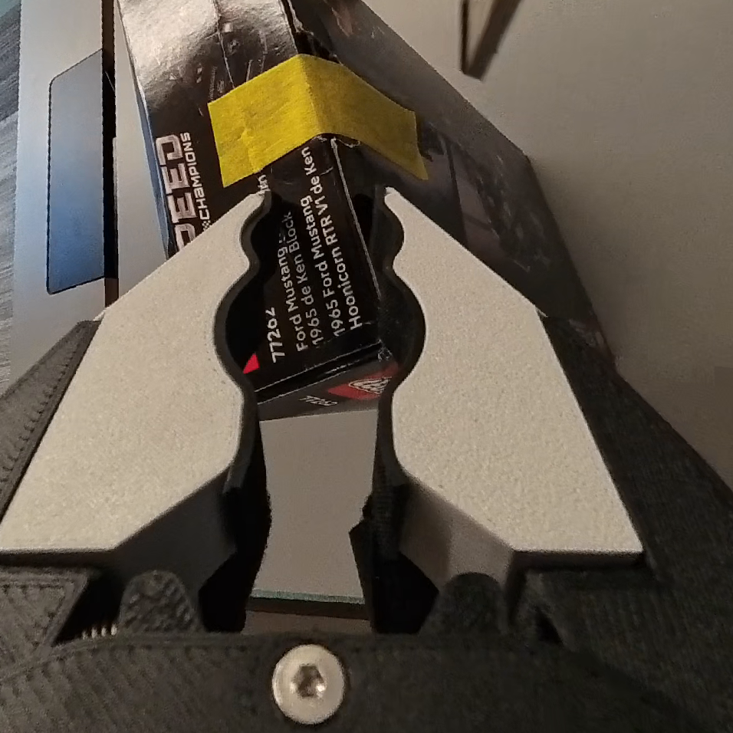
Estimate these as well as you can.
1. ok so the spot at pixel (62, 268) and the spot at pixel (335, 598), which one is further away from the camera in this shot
I'd go with the spot at pixel (62, 268).
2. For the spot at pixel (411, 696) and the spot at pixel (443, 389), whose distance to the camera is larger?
the spot at pixel (443, 389)
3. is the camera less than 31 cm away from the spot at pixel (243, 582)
no
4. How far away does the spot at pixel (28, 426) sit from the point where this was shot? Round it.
I'd estimate 8 cm.
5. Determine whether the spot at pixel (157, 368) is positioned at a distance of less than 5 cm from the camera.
no
